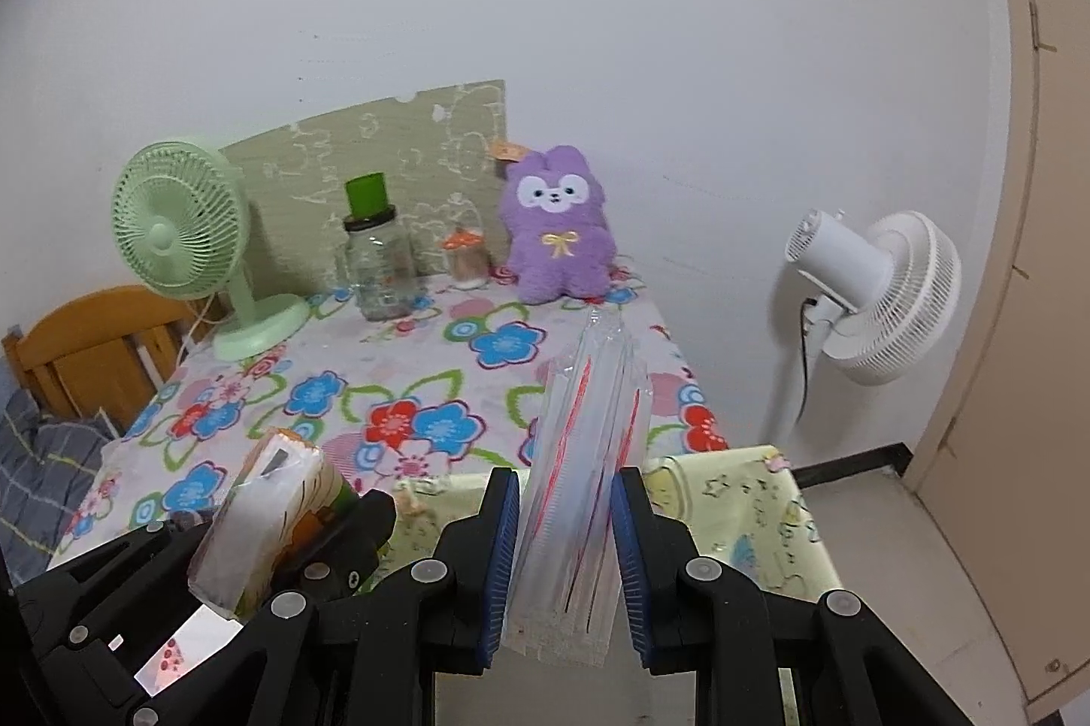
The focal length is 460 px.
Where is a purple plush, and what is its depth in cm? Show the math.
Pixel: (552, 201)
Edges: (510, 233), (604, 217)
Apparent size = √((604 − 510)² + (233 − 217)²) = 95 px
True size ≈ 12.2 cm
Distance from the camera = focal length × true size / apparent size = 460 × 12.2 / 95 = 59.1 cm
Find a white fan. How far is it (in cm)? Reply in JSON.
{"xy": [890, 282], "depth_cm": 54.0}
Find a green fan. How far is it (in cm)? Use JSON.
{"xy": [180, 211], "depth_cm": 37.5}
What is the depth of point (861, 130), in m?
0.605
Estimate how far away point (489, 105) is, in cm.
57.0
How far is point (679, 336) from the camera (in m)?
0.810
